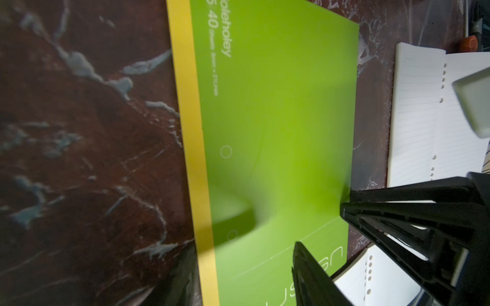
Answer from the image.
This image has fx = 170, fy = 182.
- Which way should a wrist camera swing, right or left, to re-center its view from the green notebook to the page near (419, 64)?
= right
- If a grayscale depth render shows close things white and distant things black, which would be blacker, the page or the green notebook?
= the page
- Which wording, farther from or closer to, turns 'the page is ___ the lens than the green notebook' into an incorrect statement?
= closer to
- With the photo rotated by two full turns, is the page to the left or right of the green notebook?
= right
